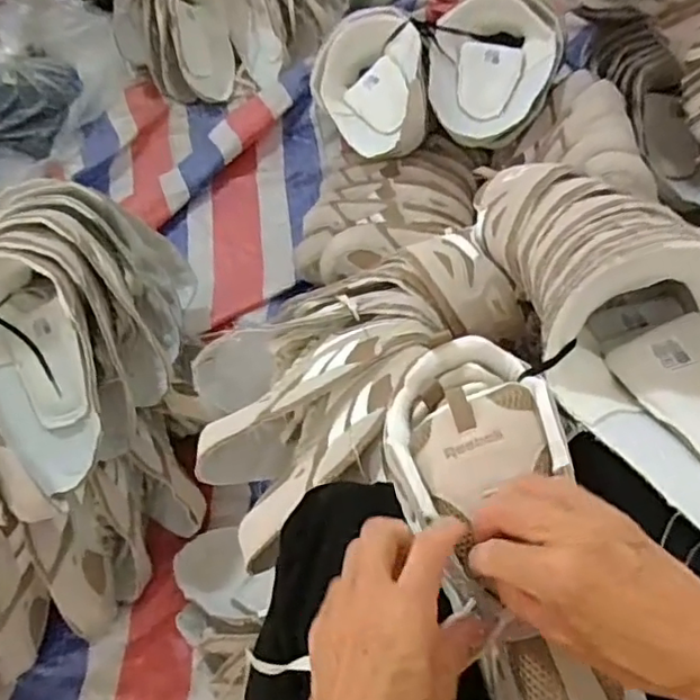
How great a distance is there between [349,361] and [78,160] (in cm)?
83.1

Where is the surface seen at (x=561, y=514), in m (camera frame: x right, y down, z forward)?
(0.097, 0.076, 0.311)

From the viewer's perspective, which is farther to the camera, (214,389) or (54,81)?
(54,81)

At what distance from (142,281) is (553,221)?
44.9cm

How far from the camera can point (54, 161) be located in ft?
3.83

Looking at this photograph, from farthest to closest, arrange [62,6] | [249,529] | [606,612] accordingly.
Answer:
[62,6], [249,529], [606,612]

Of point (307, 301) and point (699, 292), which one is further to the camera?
point (307, 301)

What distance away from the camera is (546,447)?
38.6 centimetres

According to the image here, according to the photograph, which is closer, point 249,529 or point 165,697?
point 249,529

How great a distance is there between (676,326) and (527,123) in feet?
1.58

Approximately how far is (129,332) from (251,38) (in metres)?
0.78

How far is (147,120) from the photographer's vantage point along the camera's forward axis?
4.109ft

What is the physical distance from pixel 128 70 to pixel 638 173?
0.96 metres

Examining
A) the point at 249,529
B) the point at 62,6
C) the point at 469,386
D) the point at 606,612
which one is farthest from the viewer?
the point at 62,6

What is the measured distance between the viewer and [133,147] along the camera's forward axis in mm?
1202

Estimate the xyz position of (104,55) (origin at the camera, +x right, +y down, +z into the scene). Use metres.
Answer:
(-0.475, -0.568, 1.326)

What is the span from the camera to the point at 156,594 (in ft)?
2.47

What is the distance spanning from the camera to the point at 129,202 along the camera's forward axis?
109.9 cm

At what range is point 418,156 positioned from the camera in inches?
36.93

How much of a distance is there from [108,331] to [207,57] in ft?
2.61

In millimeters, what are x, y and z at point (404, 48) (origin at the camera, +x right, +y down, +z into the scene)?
(77, -427, 974)

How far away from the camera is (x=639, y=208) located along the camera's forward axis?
572 mm

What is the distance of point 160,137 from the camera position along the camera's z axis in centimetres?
121.5
